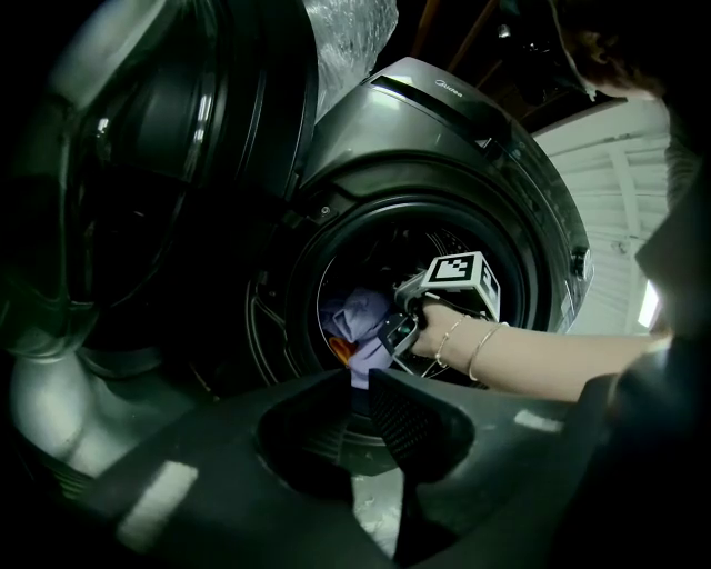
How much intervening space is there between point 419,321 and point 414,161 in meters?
0.196

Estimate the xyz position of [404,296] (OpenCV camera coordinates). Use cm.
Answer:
(6.3, 1.0, 21.5)

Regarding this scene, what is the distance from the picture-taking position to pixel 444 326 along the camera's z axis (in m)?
0.176

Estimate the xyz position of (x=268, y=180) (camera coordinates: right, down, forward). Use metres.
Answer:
(-0.078, -0.096, 0.124)

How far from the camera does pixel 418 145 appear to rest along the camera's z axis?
0.507ft

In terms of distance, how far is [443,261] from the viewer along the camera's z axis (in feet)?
0.695

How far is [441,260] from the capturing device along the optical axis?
21.6 centimetres

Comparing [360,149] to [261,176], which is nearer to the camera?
[261,176]

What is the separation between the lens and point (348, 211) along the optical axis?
195 millimetres

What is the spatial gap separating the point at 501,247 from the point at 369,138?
0.721 ft

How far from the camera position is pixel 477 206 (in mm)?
174

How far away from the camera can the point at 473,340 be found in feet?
0.487

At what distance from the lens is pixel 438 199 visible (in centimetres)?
17.9

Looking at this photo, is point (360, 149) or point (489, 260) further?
point (489, 260)

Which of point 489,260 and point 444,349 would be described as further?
point 489,260

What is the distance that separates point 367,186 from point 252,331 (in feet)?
0.869

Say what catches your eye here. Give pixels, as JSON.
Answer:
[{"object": "white wall", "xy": [607, 200]}]

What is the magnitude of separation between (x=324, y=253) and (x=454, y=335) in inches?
7.14
